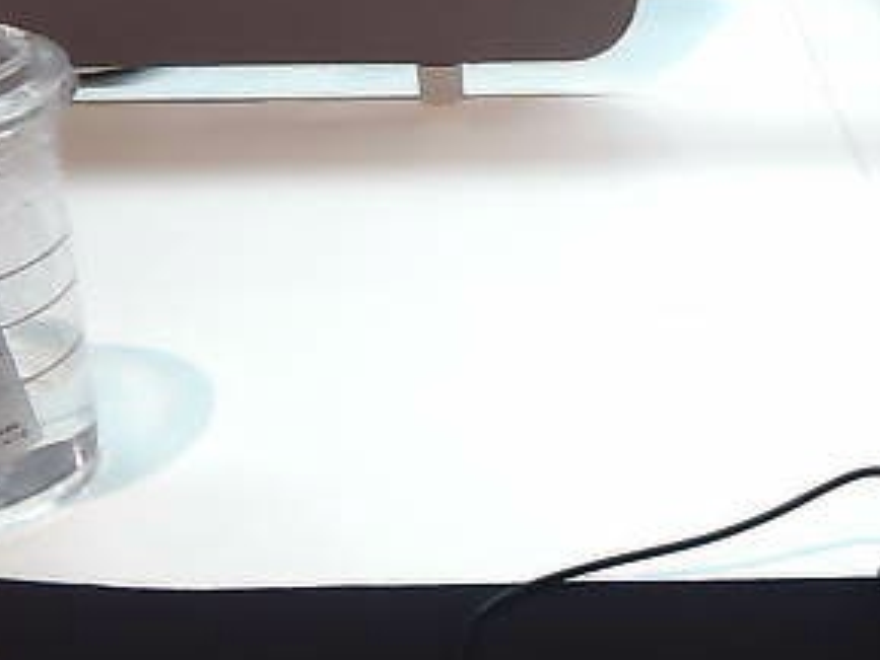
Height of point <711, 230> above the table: 0.0 centimetres
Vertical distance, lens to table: 22.9 centimetres
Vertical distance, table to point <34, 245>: 8.0 centimetres
